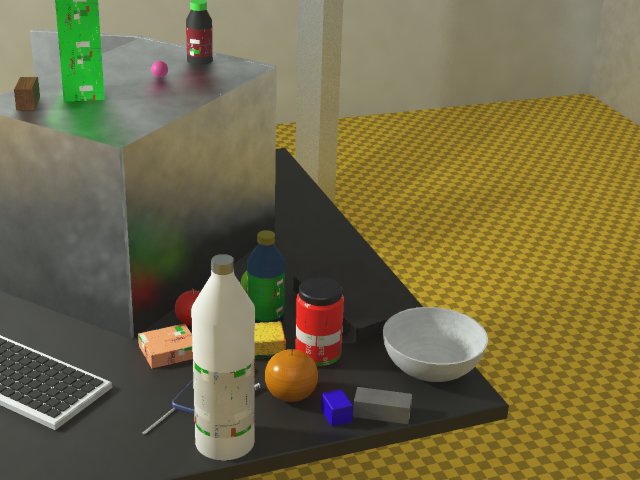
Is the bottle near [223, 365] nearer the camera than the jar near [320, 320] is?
Yes.
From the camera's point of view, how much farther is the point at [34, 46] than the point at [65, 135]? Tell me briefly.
Roughly 0.47 m.
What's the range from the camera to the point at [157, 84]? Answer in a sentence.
I'd say 1.95 m.
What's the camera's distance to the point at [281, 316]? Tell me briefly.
About 1.91 m.
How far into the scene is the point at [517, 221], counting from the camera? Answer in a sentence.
It's roughly 4.15 m from the lens.
